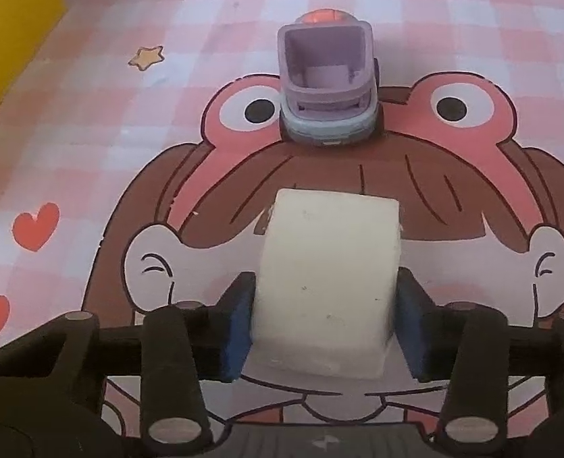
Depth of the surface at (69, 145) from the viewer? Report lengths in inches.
About 9.0 in from the camera.
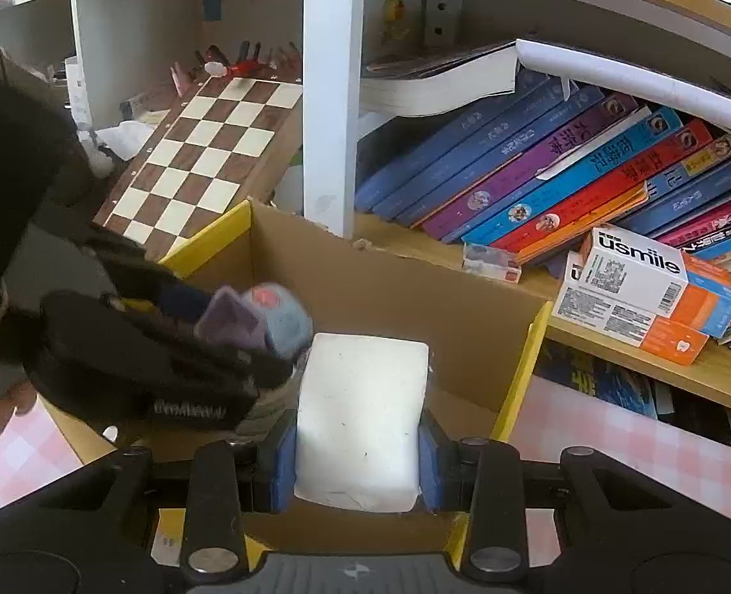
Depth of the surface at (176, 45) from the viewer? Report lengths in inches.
About 25.6 in from the camera.
